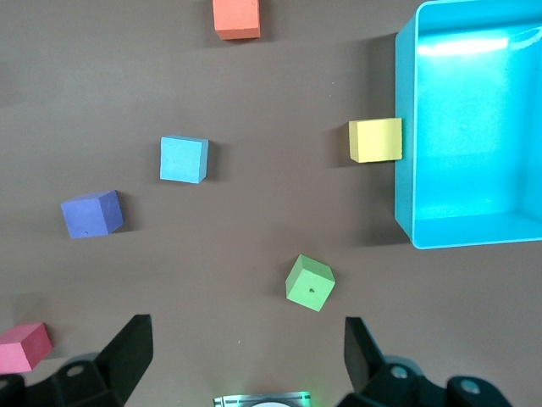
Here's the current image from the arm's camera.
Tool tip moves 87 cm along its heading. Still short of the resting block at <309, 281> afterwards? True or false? False.
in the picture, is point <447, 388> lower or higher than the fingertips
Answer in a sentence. Point <447, 388> is lower in the picture.
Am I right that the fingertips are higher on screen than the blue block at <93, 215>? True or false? False.
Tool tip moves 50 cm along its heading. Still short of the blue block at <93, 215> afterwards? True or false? False.
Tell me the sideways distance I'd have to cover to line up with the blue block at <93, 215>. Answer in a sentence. The left/right displacement of the blue block at <93, 215> relative to the tool tip is 265 mm left.
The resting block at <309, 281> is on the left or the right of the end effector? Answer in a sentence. To grasp the resting block at <309, 281>, the jaws have to slide right.
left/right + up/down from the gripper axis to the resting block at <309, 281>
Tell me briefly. You'd move 73 mm right and 108 mm down.
